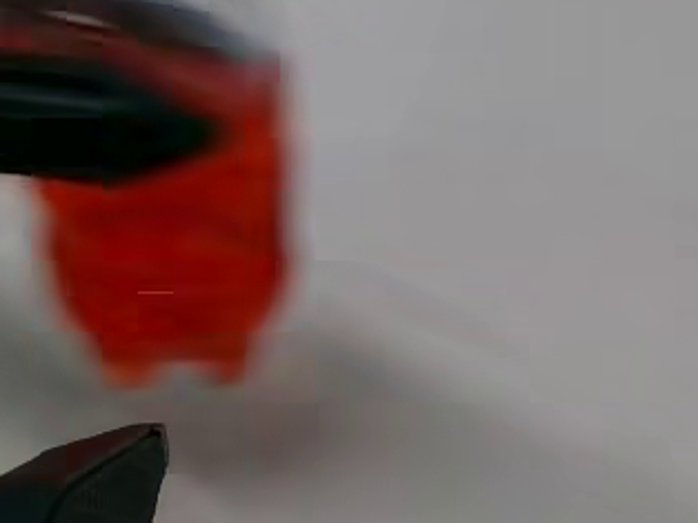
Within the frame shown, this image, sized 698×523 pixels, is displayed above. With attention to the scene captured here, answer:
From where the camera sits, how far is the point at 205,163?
0.210m

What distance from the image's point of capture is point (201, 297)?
23.0 centimetres

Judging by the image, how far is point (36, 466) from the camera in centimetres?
8.0

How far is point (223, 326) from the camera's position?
9.21 inches

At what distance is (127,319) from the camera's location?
234 mm

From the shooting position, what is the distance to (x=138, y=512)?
0.295ft

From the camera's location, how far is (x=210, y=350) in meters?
0.238
